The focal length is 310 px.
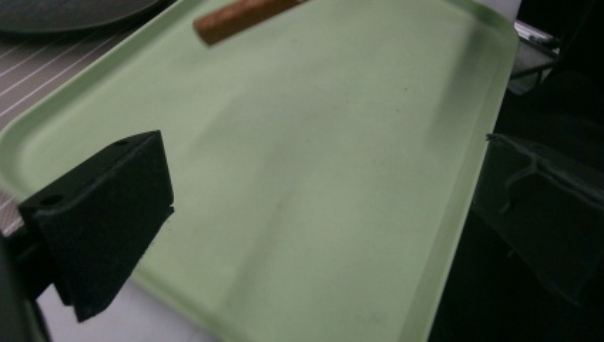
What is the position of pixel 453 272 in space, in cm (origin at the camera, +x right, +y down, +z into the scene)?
(9.9, 6.6, 19.9)

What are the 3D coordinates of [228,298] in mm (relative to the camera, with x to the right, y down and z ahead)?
(-39, 70, 167)

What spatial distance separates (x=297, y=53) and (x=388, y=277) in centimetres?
18.6

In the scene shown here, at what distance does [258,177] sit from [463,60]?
228 millimetres

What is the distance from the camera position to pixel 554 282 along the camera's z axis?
61mm

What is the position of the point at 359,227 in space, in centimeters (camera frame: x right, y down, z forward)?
(3.8, 3.7, 19.9)

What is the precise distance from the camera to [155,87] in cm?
21.9

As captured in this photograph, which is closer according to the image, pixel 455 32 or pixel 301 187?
pixel 301 187

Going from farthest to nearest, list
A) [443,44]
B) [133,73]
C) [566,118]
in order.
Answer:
1. [443,44]
2. [566,118]
3. [133,73]

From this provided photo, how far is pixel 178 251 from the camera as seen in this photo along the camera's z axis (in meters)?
0.174

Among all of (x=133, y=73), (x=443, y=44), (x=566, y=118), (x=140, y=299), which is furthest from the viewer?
(x=443, y=44)

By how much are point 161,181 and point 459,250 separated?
197 mm

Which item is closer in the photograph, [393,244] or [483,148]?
[393,244]

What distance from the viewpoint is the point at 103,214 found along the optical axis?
61mm

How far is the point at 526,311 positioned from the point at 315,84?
0.211 m

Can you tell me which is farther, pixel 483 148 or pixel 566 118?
pixel 566 118

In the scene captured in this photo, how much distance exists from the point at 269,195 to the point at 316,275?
0.186ft

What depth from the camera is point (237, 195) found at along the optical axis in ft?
0.637

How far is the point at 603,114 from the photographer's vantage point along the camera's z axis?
0.831 ft

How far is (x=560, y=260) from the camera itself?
6.0 centimetres

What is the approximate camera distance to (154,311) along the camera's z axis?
0.163 metres

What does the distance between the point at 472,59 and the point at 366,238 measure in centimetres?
21.5

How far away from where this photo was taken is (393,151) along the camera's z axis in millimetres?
230
